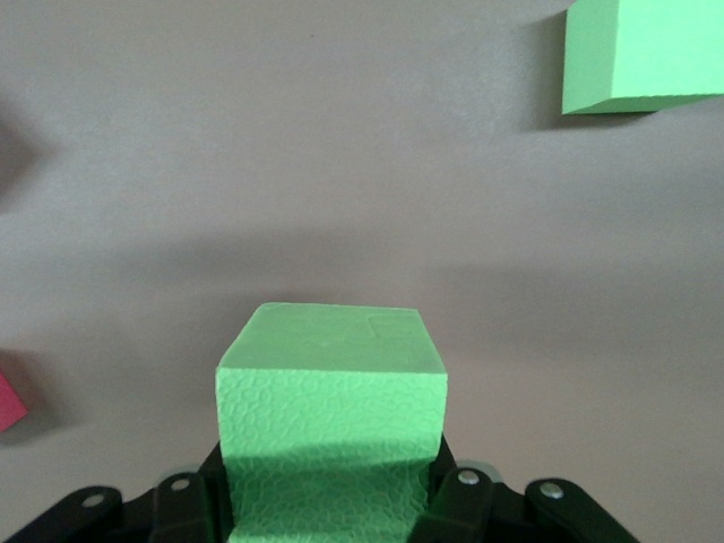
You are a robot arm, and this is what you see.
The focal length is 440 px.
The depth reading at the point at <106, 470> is 34.5 centimetres.
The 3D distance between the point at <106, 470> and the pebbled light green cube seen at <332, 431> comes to 32.3 centimetres.
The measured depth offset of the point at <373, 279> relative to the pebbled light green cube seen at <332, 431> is 18.5 centimetres.
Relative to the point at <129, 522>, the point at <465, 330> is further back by 20.3 centimetres.
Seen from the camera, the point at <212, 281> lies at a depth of 30.6 centimetres.
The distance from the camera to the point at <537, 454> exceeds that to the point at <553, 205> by 4.3 centimetres.
